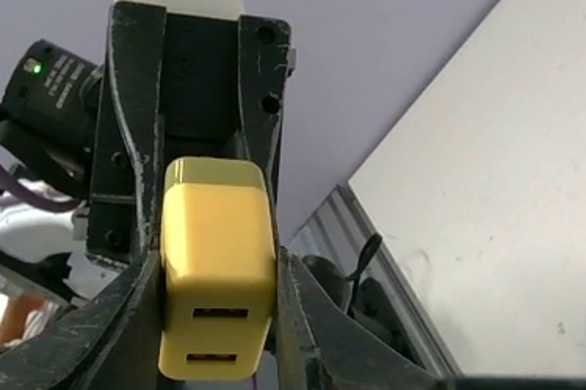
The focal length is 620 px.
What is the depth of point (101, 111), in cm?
23.9
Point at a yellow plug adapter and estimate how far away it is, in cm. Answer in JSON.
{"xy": [217, 234], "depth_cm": 14.3}
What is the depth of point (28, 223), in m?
0.497
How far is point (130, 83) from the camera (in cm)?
21.9
